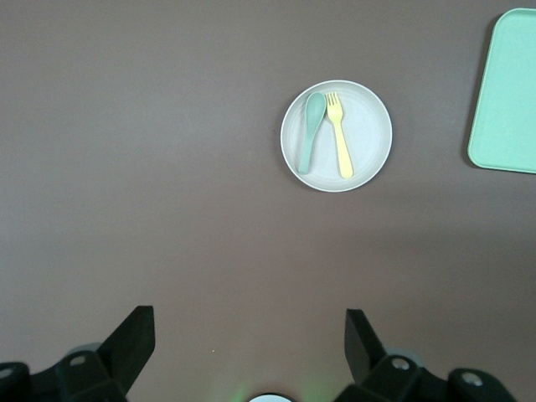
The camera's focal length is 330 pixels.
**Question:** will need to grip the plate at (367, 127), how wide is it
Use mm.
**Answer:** About 203 millimetres.

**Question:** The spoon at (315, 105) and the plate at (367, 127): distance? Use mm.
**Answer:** Estimated: 106 millimetres.

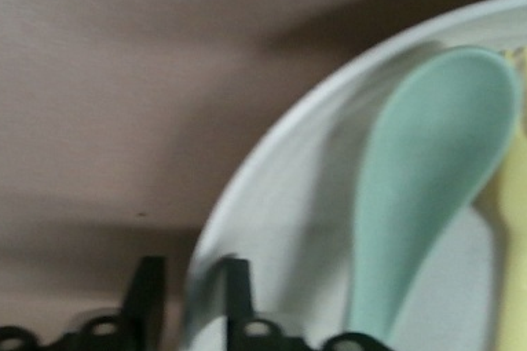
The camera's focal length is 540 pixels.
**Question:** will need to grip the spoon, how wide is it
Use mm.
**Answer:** About 32 millimetres.

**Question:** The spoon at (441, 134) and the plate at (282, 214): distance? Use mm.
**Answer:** Estimated: 51 millimetres.

